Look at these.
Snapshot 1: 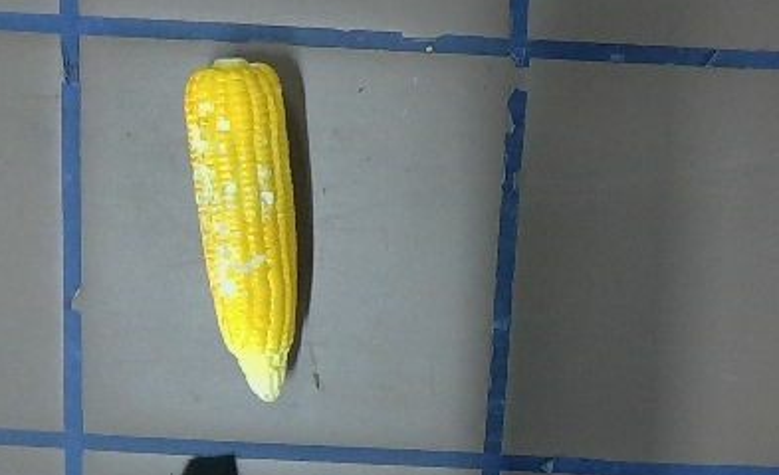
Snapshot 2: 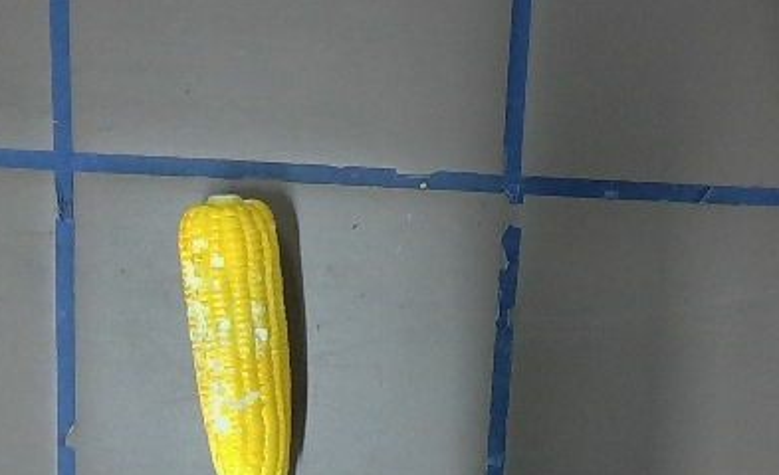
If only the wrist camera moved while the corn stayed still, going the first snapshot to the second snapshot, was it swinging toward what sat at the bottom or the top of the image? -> the top
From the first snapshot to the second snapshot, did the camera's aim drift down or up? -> up
